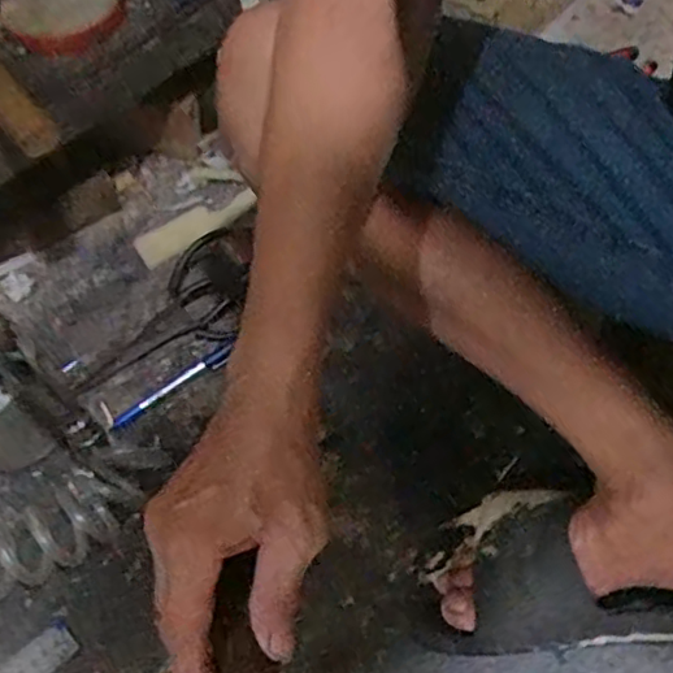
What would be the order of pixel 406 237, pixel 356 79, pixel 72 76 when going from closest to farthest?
pixel 356 79, pixel 406 237, pixel 72 76

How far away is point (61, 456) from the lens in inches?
26.00

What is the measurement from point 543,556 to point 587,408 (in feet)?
0.375

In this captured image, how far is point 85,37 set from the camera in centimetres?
65.1

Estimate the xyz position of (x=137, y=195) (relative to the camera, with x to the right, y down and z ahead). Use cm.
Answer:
(-21.6, -15.3, 83.6)

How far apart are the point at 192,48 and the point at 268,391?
47.5cm

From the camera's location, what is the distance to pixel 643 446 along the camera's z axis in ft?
1.475

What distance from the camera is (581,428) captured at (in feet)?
1.530

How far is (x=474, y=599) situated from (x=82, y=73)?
0.536m

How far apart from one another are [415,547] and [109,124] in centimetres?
47.3

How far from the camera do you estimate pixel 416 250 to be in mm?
453

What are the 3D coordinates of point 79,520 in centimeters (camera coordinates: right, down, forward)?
(-19.3, 13.9, 57.6)

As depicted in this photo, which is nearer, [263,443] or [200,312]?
[263,443]

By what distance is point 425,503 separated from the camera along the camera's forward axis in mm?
612

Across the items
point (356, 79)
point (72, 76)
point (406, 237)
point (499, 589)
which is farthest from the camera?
point (72, 76)

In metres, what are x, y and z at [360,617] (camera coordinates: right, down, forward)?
(0.018, 0.215, 0.569)

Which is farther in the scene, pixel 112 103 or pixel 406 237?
pixel 112 103

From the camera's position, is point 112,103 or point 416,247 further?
point 112,103

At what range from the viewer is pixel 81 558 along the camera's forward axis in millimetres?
594

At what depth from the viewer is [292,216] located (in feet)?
1.174

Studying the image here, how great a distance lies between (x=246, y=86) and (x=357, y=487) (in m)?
0.319

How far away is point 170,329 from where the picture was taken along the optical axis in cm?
71.0

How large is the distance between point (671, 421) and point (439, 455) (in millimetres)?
217
